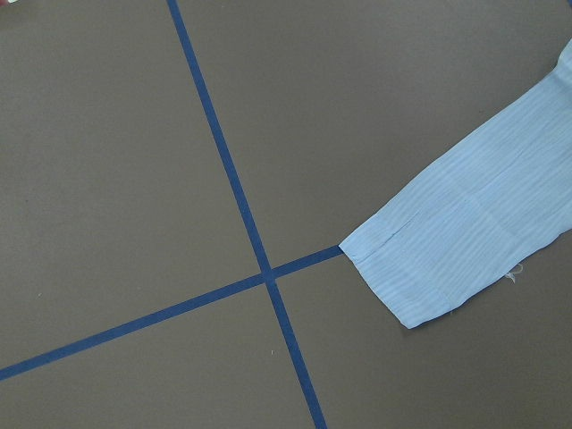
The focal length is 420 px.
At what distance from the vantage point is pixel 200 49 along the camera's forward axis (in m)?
0.453

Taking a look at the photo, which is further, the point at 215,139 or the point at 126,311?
the point at 215,139

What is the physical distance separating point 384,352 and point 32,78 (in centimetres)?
47.1

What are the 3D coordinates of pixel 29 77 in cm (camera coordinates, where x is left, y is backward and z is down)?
(28.4, -45.8, -15.5)

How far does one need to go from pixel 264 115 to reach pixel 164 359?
262mm

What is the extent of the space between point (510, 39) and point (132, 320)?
0.480 m

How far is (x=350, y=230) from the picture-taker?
0.408 m

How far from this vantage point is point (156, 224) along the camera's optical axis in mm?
419

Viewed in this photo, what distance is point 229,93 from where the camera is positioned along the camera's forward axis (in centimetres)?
44.1

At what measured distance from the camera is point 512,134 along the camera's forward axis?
415 mm

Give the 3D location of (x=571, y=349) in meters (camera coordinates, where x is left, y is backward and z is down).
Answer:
(-0.259, -0.376, 0.121)

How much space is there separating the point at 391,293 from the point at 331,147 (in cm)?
15.6

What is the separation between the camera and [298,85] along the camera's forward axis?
0.438m

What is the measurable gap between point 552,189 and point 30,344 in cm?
53.0

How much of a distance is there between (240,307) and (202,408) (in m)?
0.098

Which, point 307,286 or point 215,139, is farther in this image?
point 215,139

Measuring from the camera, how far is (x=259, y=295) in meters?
0.401

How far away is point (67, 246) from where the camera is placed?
42.0 centimetres

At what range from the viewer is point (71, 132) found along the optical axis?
0.443m

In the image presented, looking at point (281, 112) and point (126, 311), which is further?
point (281, 112)

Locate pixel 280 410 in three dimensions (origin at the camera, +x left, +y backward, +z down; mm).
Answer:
(6, -380, 177)
